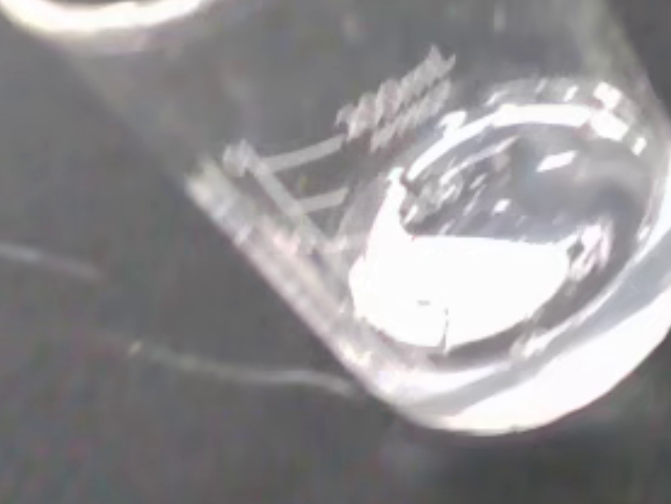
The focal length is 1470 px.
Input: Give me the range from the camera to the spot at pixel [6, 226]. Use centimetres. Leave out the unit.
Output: 34.2
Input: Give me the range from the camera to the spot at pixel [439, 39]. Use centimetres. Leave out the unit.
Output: 18.3
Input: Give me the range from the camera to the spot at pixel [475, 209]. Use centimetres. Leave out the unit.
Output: 20.4
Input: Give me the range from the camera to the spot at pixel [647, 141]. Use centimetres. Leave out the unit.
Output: 22.2
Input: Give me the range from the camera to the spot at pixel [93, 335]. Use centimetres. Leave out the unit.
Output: 30.3
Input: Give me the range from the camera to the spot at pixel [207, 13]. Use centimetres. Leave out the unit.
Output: 16.7
